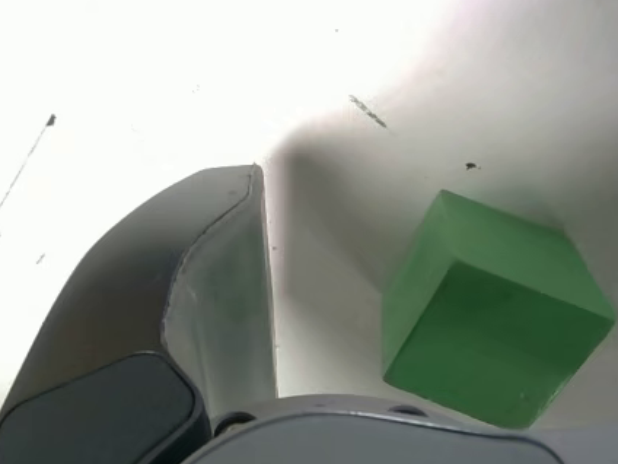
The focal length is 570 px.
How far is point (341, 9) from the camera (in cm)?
14.5
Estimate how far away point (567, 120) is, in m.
0.146
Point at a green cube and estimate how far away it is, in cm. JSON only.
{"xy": [491, 308], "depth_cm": 13.0}
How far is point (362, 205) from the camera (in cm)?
16.7
